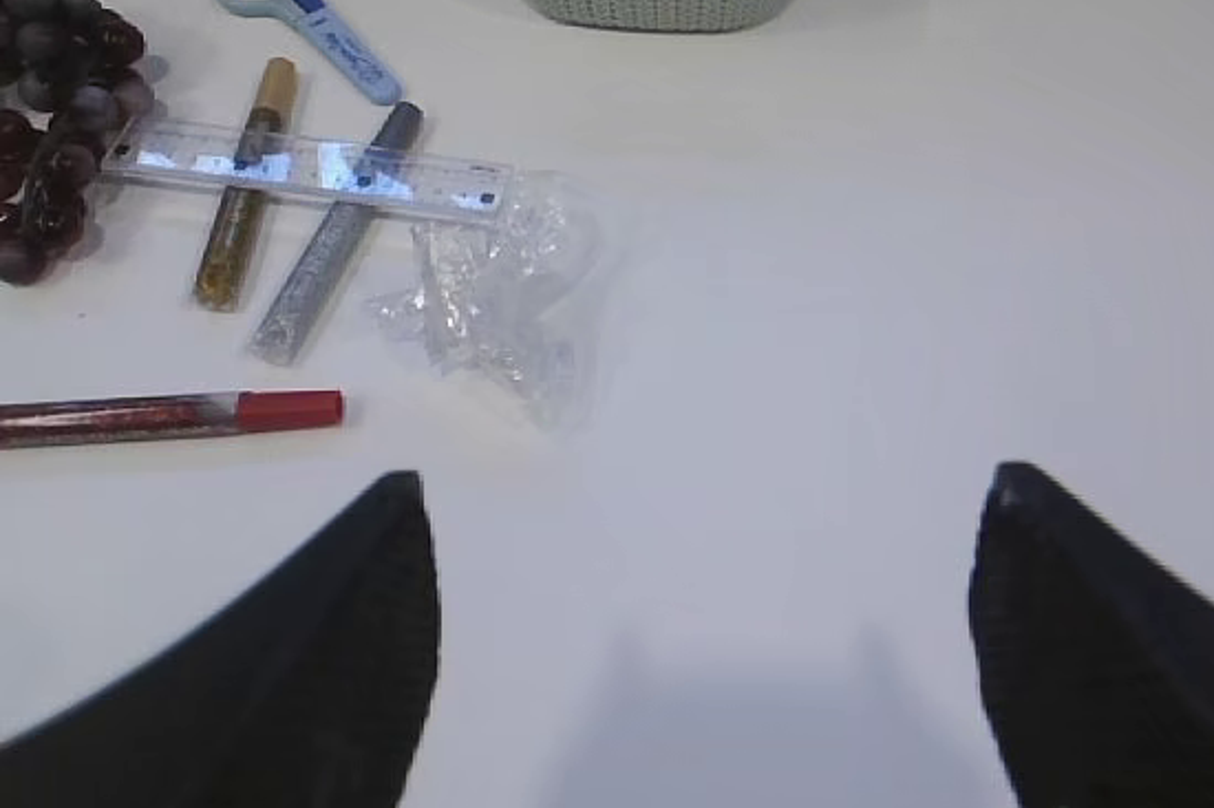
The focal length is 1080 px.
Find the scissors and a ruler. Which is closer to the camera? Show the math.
Scissors: pixel (296, 3), depth: about 51.4 cm
Ruler: pixel (160, 151), depth: about 43.8 cm
Comparison: 43.8 < 51.4
Answer: ruler
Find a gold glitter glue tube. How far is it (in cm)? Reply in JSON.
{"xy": [232, 239], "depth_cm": 41.9}
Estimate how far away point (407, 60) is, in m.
0.500
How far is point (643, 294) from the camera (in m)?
0.423
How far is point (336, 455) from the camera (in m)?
0.376
